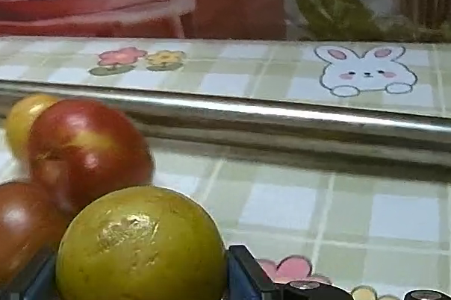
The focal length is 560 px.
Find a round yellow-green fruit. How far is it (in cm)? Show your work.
Position in the image: (140, 266)
Edge pixels: (56, 268), (225, 268)
Apparent size = 225 - 56 = 169 px
Physical size ~ 4.1 cm
Depth = focal length * physical size / apparent size = 560 * 4.1 / 169 = 13.6 cm
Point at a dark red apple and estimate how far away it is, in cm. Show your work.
Position in the image: (86, 151)
Edge pixels: (31, 172), (136, 128)
Apparent size = sqrt((136 - 31)**2 + (172 - 128)**2) = 114 px
Physical size ~ 6.2 cm
Depth = focal length * physical size / apparent size = 560 * 6.2 / 114 = 30.5 cm
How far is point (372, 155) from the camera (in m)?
0.30
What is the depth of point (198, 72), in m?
0.44
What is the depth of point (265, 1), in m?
0.67
